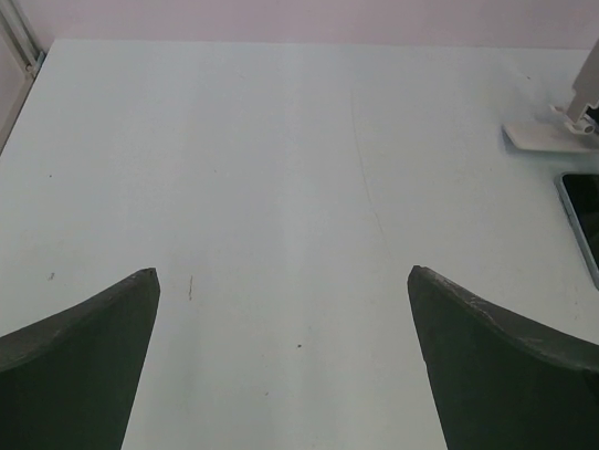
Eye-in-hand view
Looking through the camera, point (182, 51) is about 60.4 centimetres away.
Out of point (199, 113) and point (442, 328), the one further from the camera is point (199, 113).
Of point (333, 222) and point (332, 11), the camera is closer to point (333, 222).
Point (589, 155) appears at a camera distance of 53.8 centimetres.
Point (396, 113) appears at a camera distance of 55.9 centimetres.
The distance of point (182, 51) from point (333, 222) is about 34.5 centimetres.
